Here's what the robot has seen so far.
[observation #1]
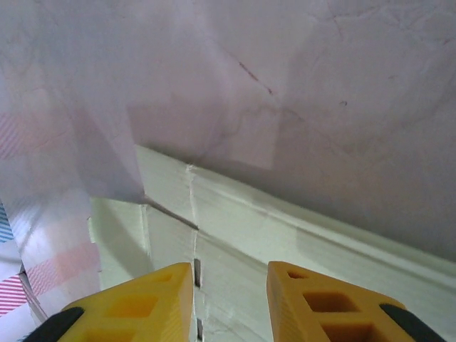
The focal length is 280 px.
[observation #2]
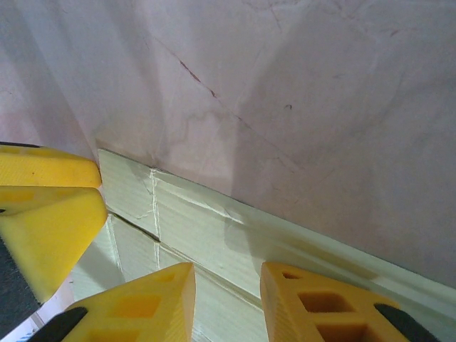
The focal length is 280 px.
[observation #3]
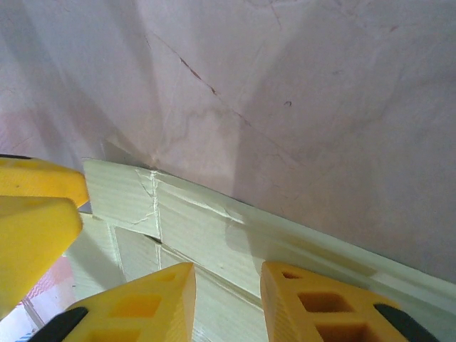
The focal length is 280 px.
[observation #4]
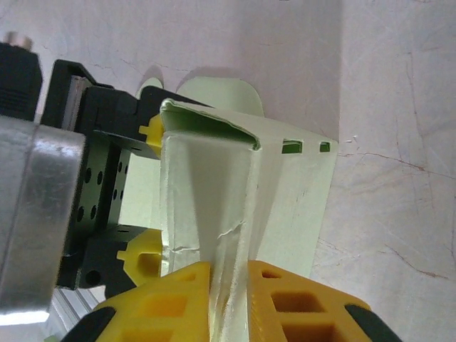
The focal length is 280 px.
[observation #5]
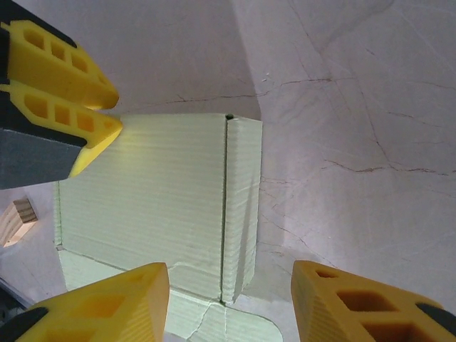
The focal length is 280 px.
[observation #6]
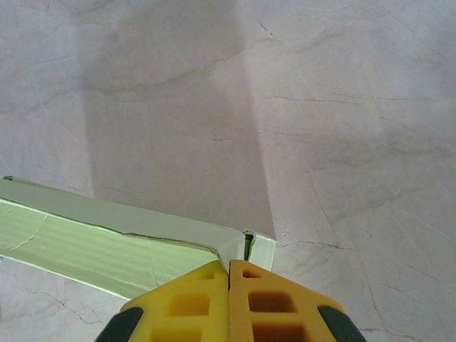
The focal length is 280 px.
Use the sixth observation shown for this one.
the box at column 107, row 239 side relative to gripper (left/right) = Left.
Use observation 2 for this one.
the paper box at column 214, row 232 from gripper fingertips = 1.7 cm.
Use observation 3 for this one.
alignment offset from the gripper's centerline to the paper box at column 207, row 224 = 0.8 cm left, then 0.9 cm up.
